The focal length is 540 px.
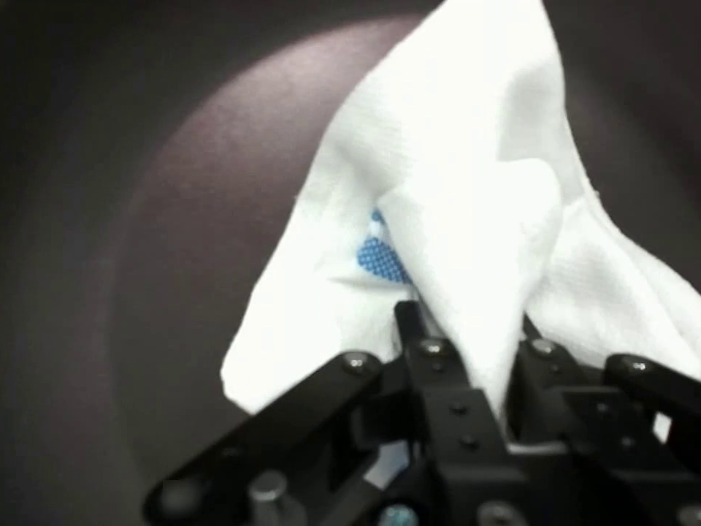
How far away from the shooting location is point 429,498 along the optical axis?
8.6 centimetres

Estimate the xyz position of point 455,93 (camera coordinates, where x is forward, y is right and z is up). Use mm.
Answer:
(140, 27, 44)

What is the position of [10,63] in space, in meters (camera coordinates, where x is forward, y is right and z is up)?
(0.160, -0.101, 0.059)

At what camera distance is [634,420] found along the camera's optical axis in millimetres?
96

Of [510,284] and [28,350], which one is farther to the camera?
[28,350]

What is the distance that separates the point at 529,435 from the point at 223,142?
0.139 metres

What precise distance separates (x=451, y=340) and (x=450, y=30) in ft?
0.264

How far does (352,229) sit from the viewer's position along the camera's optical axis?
0.164m

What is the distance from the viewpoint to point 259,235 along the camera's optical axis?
0.195m

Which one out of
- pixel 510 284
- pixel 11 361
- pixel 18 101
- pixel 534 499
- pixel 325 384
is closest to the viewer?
pixel 534 499

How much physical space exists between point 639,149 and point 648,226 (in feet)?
0.089

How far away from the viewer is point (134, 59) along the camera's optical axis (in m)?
0.179

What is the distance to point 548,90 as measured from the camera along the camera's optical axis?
143mm

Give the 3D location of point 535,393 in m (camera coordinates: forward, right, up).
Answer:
(0.115, 0.040, -0.028)

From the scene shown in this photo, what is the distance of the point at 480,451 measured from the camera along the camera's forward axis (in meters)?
0.087

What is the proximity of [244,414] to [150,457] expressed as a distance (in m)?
0.039

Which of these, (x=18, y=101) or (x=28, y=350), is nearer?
(x=18, y=101)

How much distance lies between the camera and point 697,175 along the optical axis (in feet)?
0.605

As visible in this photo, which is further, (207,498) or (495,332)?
(495,332)

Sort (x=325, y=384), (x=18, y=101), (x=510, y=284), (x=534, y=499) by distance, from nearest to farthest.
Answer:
(x=534, y=499) < (x=325, y=384) < (x=510, y=284) < (x=18, y=101)

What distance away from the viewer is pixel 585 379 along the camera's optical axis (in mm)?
117

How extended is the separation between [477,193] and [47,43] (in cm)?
13.6
